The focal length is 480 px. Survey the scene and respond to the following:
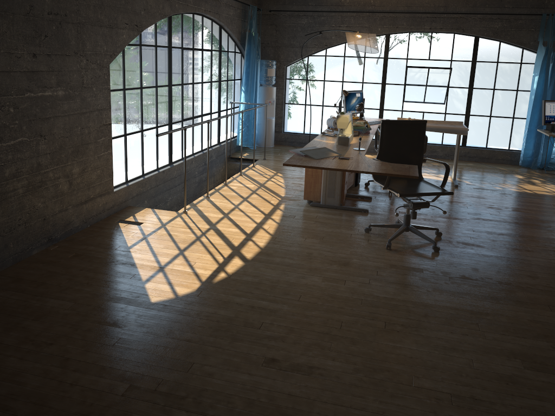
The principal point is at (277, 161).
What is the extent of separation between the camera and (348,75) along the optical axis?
2282 centimetres

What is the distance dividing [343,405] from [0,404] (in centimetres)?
147

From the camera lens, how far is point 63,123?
3.73 metres

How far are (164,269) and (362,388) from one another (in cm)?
168

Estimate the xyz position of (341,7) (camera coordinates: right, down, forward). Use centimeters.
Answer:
(104, -251, 780)

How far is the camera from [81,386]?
216 cm

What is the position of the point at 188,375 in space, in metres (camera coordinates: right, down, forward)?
(-0.42, 1.01, 2.27)

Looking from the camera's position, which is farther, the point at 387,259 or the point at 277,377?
the point at 387,259

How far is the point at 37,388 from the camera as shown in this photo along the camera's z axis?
214 centimetres

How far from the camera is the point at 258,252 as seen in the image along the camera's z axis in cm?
374

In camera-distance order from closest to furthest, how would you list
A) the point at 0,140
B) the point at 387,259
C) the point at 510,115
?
the point at 0,140
the point at 387,259
the point at 510,115

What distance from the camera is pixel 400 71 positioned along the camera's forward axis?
20.8 meters

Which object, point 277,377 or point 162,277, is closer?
point 277,377

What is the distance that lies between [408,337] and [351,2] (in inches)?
245

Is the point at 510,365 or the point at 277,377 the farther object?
the point at 510,365

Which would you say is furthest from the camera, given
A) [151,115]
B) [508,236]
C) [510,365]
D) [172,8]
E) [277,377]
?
[151,115]

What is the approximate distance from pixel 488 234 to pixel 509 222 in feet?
1.72

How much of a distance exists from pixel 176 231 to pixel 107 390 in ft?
6.68

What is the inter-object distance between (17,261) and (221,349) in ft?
5.97

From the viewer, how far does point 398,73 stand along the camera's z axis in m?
20.9

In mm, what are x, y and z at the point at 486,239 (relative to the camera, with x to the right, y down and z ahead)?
(1849, 690, 4222)

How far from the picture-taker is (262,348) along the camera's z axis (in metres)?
2.51

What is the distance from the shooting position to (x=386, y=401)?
2.15 metres
